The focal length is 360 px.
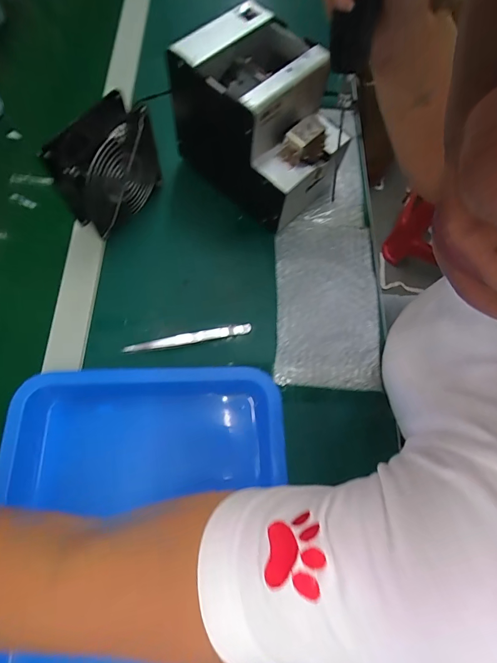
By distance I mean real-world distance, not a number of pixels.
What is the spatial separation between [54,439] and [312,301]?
321 millimetres

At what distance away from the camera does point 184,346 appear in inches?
15.95

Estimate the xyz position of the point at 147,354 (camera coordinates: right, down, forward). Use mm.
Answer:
(-113, 25, 399)

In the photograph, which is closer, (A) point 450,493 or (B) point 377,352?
(A) point 450,493

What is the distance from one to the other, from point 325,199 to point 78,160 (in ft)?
1.003

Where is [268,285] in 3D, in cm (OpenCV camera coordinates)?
(2.4, -5.6, 43.8)

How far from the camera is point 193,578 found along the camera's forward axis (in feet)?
0.578

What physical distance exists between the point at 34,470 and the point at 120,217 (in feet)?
0.983

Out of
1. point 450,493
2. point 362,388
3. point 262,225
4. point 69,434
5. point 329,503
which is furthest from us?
point 262,225

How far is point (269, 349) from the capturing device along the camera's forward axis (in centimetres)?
41.2

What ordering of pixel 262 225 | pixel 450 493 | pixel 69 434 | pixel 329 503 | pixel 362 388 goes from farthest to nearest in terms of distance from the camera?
pixel 262 225, pixel 362 388, pixel 69 434, pixel 329 503, pixel 450 493

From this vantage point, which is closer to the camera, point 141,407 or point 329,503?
point 329,503

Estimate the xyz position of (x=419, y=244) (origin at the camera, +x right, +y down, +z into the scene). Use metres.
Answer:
(0.582, -0.296, 1.217)

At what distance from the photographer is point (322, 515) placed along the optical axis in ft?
0.534

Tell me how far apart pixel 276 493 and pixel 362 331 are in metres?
0.274

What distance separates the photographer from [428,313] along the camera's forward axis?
0.408m

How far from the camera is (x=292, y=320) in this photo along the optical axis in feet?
1.393

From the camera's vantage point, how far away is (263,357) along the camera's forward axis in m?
0.411

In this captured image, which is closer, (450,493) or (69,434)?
(450,493)

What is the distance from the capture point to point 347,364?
413 millimetres

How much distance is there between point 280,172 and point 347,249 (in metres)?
0.133

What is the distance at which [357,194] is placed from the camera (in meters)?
0.498

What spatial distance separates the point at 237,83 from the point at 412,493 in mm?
443
